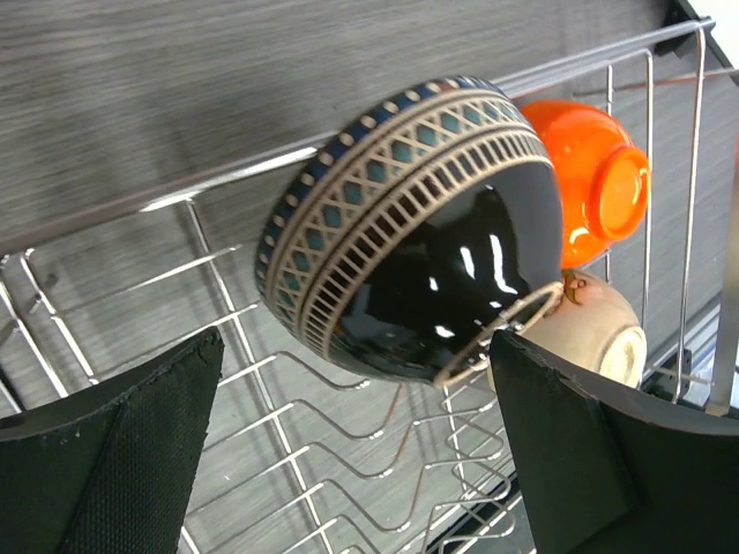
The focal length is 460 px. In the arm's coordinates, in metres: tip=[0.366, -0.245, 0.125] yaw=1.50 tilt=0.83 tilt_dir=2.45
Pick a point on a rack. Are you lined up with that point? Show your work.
Rack: pixel (455, 487)
Where the gripper would land, going straight down: (360, 334)
Error right in the picture: about 0.164 m
Error up in the picture: about -0.205 m
Picture right, in the arm's axes = (cos(yaw), sin(yaw)) = (cos(1.50), sin(1.50)) = (0.071, 0.997)
Picture up, in the arm's axes = (-sin(yaw), cos(yaw)) = (-0.997, 0.071)
Move = error right * picture right + error up * picture up = 0.164 * (0.071, 0.997) + (-0.205) * (-0.997, 0.071) = (0.216, 0.149) m
Target = tip + move = (0.366, -0.245) + (0.216, 0.149) = (0.582, -0.096) m
Distance to move = sqrt(0.216^2 + 0.149^2) = 0.262 m
Lined up (within 0.02 m)? 0.262 >= 0.02, so no
